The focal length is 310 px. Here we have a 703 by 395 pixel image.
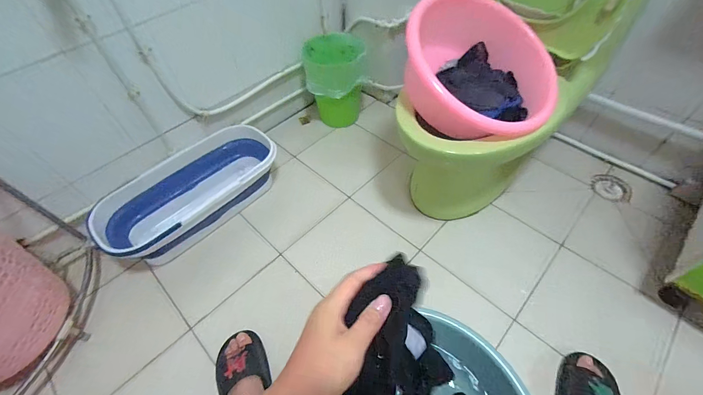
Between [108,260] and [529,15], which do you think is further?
[108,260]

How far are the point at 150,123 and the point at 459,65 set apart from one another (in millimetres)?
896

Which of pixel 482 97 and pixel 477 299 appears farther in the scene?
pixel 477 299

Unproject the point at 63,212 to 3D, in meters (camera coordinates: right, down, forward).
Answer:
(-0.823, 0.043, 0.894)

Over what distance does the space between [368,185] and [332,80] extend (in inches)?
15.83

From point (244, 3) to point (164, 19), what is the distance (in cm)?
26.0

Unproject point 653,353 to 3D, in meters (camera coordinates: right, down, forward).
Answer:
(0.766, 0.394, 0.793)

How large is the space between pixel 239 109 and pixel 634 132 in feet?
4.588

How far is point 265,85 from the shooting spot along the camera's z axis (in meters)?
1.174

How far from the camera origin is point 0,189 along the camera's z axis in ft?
2.504

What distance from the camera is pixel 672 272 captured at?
0.759 m

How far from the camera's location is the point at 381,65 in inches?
54.01

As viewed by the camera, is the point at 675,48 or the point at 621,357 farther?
the point at 675,48

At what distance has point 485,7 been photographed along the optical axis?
794mm

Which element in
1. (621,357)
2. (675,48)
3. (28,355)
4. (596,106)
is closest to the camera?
(28,355)

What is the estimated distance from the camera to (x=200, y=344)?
823 millimetres

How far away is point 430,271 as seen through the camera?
901mm

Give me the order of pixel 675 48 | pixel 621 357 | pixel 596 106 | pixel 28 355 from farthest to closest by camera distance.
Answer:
pixel 596 106
pixel 675 48
pixel 621 357
pixel 28 355

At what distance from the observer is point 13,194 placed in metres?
0.778

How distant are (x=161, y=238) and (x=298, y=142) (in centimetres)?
60.4

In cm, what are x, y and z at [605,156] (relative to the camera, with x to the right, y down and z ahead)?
(90.9, -14.9, 112.2)

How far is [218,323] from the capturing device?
851 millimetres

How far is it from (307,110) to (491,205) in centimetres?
86.1
